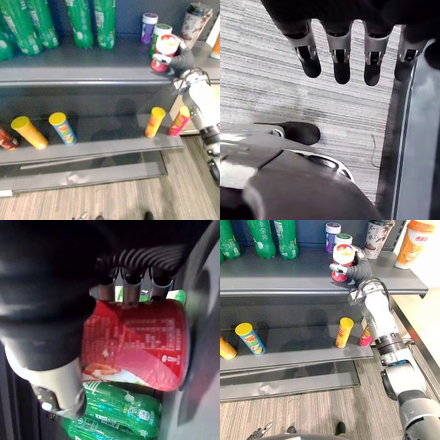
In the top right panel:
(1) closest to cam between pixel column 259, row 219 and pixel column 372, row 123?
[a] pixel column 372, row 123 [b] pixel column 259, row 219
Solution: b
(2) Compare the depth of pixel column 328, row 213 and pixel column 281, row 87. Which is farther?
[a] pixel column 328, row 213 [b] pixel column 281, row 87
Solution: b
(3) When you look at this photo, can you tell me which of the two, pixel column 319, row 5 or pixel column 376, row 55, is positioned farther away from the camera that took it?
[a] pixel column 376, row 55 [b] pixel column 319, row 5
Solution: a
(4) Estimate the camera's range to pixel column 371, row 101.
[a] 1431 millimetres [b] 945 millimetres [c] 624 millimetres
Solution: c
